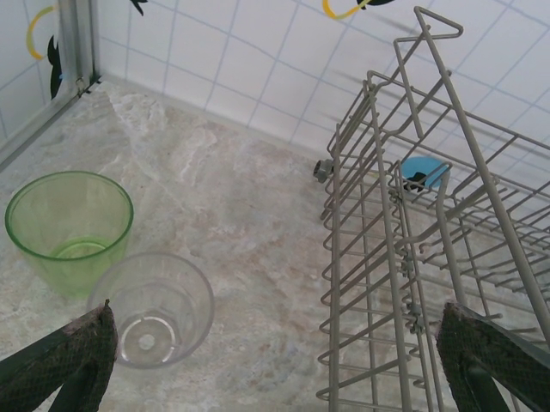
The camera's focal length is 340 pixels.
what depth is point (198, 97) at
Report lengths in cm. 53.4 cm.
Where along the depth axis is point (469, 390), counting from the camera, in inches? 3.2 in.
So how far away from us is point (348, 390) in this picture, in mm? 327 mm.
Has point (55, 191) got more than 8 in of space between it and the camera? Yes.
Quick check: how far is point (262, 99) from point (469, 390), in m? 0.493 m.
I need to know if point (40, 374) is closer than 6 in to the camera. Yes.
